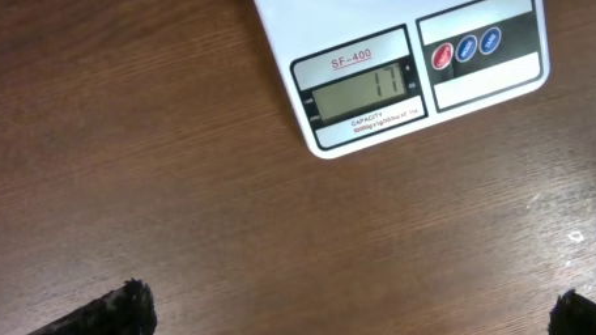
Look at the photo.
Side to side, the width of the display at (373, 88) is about two centimetres.
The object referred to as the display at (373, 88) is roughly five centimetres long.
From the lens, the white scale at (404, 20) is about twenty-three centimetres away.
